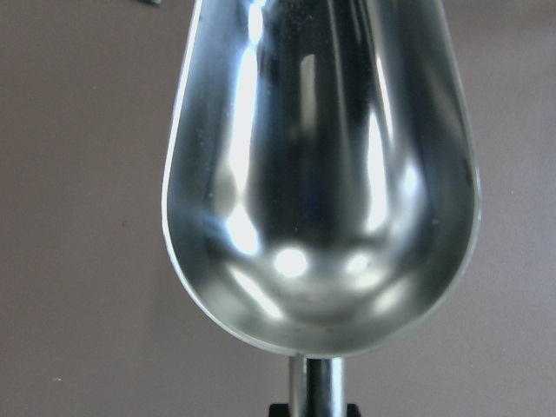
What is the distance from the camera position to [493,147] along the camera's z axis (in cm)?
30.2

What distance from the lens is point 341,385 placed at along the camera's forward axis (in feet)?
0.422

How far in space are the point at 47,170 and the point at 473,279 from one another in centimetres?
32.5

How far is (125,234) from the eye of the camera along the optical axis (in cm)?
29.3

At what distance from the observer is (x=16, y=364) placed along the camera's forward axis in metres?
0.293

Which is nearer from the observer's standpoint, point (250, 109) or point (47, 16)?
point (250, 109)

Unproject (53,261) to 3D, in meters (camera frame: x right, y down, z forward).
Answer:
(-0.164, 0.040, 0.292)

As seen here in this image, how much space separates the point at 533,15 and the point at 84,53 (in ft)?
1.090

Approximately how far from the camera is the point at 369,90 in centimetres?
17.3

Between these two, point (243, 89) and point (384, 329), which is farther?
point (243, 89)

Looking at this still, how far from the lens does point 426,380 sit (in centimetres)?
30.6

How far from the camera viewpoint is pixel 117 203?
29.2cm

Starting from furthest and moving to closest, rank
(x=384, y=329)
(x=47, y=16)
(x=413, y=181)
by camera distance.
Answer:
(x=47, y=16) > (x=413, y=181) > (x=384, y=329)

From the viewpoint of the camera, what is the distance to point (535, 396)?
31.0cm

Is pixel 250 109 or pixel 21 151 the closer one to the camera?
pixel 250 109

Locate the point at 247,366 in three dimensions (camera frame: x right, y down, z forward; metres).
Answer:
(-0.024, 0.119, 0.300)

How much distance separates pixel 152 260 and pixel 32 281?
0.088 m

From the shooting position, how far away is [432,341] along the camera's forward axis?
30.5 centimetres

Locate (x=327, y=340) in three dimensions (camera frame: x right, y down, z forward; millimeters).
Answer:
(16, 45, 135)

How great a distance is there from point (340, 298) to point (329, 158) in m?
0.057

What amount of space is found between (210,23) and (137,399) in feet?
0.874

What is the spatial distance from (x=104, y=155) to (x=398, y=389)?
280mm

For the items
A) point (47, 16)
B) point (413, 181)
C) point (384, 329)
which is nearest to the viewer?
point (384, 329)
